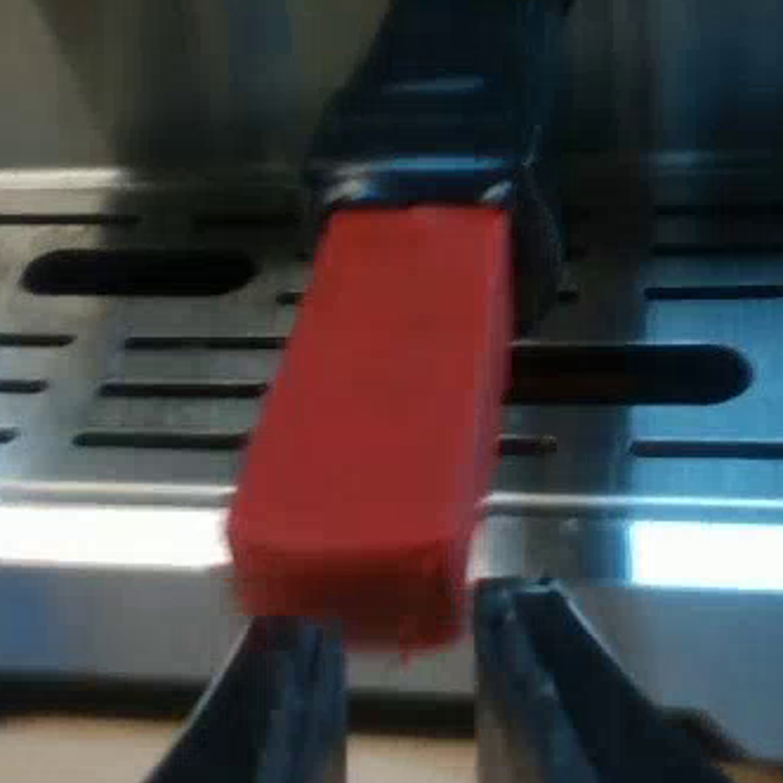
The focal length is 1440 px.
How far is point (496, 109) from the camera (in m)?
0.156
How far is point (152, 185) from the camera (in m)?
0.363
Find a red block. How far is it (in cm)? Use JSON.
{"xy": [373, 444], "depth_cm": 12.6}
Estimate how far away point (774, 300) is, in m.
0.289
